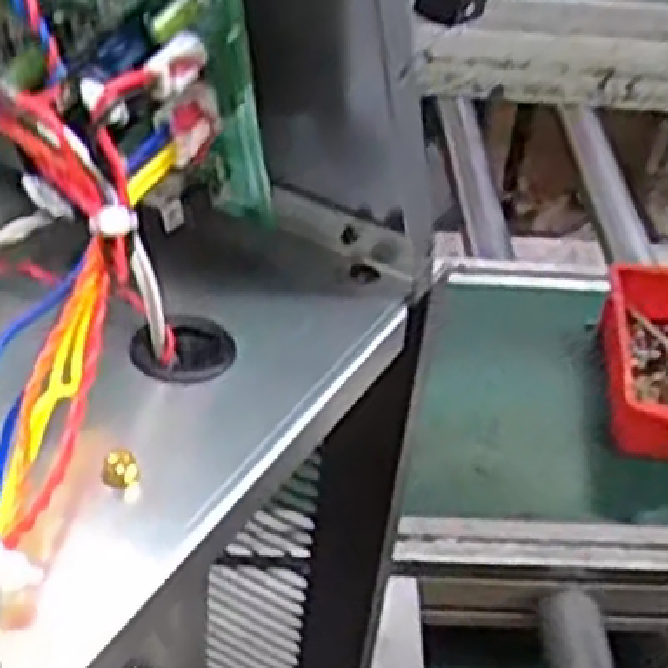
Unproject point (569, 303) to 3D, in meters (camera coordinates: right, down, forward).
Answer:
(0.220, -0.027, 1.108)

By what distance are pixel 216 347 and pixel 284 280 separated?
64 millimetres

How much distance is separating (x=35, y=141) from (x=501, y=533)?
25.29 inches

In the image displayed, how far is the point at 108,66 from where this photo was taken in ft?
1.020

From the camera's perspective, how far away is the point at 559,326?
110.7 centimetres

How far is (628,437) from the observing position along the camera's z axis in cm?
96.4

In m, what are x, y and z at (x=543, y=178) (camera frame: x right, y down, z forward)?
(0.331, -0.242, 1.896)

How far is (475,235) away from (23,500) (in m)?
1.040

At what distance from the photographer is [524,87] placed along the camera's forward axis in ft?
2.195

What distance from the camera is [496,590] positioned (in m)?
0.879

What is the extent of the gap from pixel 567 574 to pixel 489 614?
0.068 metres

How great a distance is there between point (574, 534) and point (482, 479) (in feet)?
0.303

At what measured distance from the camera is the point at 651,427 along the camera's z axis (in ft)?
3.157

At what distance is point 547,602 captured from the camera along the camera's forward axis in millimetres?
843

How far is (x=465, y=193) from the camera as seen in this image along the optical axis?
1.311 metres

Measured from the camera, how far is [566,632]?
2.711 feet

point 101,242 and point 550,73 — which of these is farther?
point 550,73

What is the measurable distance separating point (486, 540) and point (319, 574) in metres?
0.388

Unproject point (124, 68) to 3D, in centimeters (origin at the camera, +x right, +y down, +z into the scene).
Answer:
(-5.4, -6.7, 30.9)
